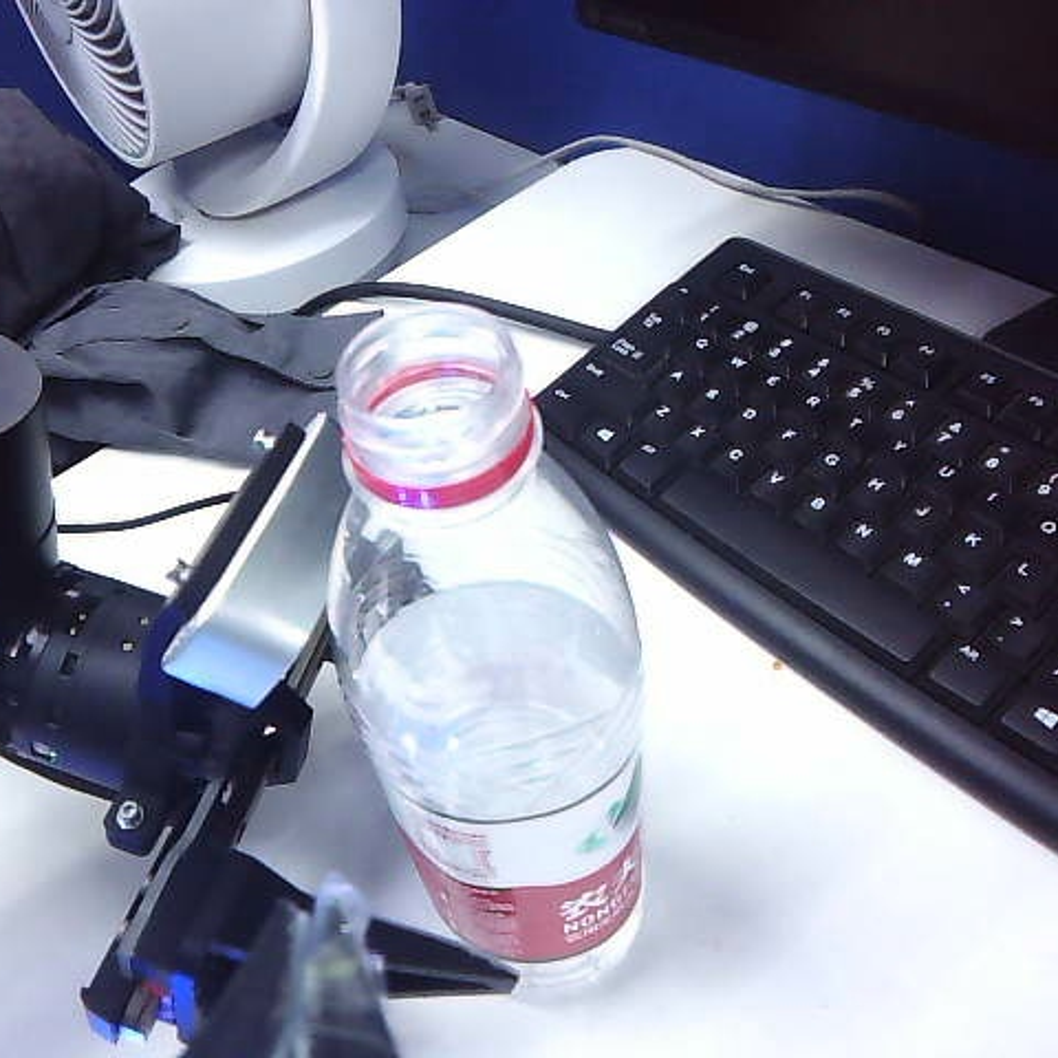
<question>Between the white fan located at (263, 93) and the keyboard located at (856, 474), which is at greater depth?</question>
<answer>I think the white fan.</answer>
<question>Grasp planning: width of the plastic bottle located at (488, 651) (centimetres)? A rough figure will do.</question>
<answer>Roughly 6cm.</answer>
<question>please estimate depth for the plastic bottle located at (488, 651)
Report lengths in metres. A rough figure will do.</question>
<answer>Estimated at 0.18m.</answer>
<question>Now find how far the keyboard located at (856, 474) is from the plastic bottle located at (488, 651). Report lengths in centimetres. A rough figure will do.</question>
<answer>roughly 25cm</answer>
